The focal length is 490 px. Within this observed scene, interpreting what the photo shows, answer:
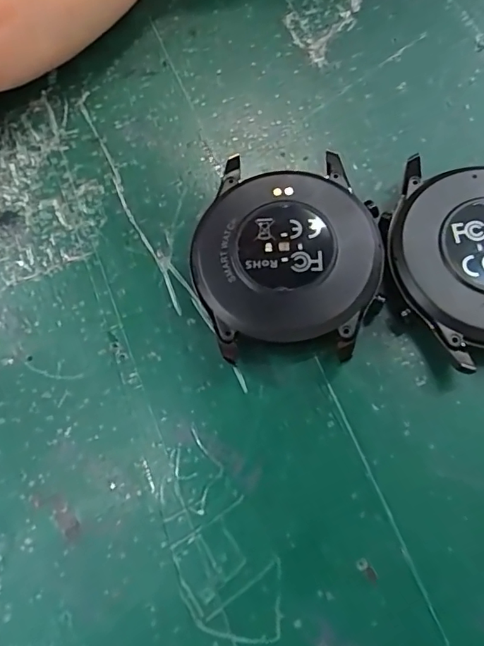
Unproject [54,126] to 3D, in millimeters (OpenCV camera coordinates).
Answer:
(-57, -60, 144)

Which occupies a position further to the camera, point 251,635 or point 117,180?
point 117,180

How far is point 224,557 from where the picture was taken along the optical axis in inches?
4.22

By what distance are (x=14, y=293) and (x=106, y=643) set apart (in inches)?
3.25

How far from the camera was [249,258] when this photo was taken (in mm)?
112

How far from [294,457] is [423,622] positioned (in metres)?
0.04

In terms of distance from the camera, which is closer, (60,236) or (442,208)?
(442,208)

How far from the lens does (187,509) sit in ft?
0.36

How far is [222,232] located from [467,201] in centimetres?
5.7

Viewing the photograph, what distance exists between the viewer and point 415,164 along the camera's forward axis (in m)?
0.12

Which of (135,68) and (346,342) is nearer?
(346,342)

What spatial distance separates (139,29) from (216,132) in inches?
2.00

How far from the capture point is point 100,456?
0.11m

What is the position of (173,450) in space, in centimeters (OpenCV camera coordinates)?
(-1.6, 2.8, 11.4)

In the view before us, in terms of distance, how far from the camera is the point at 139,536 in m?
0.11

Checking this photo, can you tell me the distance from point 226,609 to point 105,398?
2.02 inches

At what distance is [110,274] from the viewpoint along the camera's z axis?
12.8 cm

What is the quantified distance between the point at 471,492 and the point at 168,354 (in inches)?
2.88

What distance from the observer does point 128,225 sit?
0.432ft

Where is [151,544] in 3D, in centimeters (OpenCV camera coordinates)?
(-1.9, 4.6, 10.8)

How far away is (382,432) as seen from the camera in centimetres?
11.0
